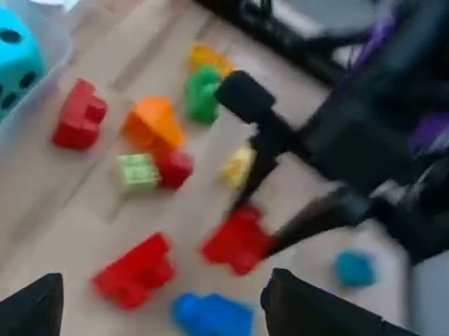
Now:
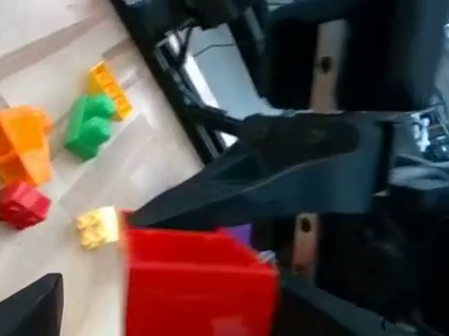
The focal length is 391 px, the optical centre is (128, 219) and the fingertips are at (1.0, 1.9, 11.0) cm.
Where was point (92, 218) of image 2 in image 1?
[233, 162]
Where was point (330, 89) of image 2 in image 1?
out of view
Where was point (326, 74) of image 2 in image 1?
out of view
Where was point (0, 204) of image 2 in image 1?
[158, 169]
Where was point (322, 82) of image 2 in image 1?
out of view
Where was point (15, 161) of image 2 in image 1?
[157, 139]
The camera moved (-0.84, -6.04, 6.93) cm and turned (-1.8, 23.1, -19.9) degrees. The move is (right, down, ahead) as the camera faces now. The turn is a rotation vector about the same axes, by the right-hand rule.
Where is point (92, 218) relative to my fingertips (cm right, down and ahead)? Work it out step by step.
Match in image 1: (233, 162)
Lens distortion: small
Without the rotation = (233, 162) rotated by (1.8, -23.1, 19.9) degrees = (91, 163)
Disparity in y = 163 - 218 = -55 px
Pixels from centre = 163 - 219 = -56 px
Depth = (focal length × move down - pixels from centre × move ahead) / disparity = (391 × (-6.04) - (-56) × 6.93) / (-55) = (-2361.64 - (-388.08)) / (-55) = -1973.56 / (-55) = 35.9 cm
Right of the camera = (x - centre x) × depth / focal length = (92 - 128) × 35.9 / 391 = -3.3 cm
Down from the camera = (y - centre y) × depth / focal length = (218 - 219) × 35.9 / 391 = -0.1 cm
From the fingertips = (right, down, depth) - fingertips = (-3.3, -0.1, 35.9) - (1.0, 1.9, 11.0) = (-4.3, -2.0, 24.9) cm
Between the fingers? no
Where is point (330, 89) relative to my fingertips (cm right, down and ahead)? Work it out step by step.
Match in image 1: out of view, so can't triangulate
Depth by eye ≈ 14.3 cm
Right of the camera = (x - centre x) × depth / focal length = (330 - 128) × 14.3 / 391 = 7.4 cm
Down from the camera = (y - centre y) × depth / focal length = (89 - 219) × 14.3 / 391 = -4.8 cm
From the fingertips = (right, down, depth) - fingertips = (7.4, -4.8, 14.3) - (1.0, 1.9, 11.0) = (6.4, -6.7, 3.3) cm
Between the fingers? no
